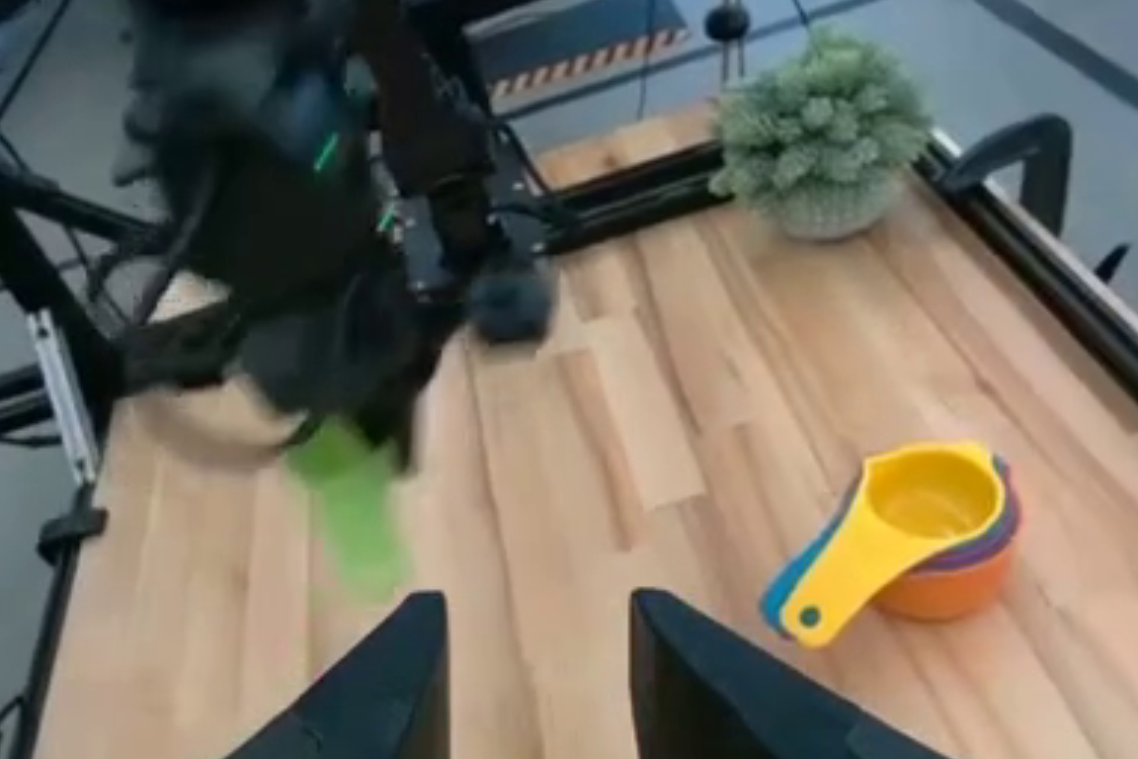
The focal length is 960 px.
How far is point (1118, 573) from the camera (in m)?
0.50
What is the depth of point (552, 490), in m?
0.66
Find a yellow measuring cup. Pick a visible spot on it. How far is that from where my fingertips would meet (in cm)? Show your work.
Where the fingertips would meet: at (549, 624), depth ≈ 10.9 cm
Yellow measuring cup: at (929, 505), depth ≈ 49.6 cm
Ahead = object depth - fingertip depth = 49.6 - 10.9 = 38.7 cm
Right of the fingertips ≈ 23.5 cm
Down from the fingertips ≈ 0.5 cm
Distance = √(ahead² + right² + down²) = √(38.7² + 23.5² + 0.5²) = 45.3 cm
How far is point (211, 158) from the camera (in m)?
0.30
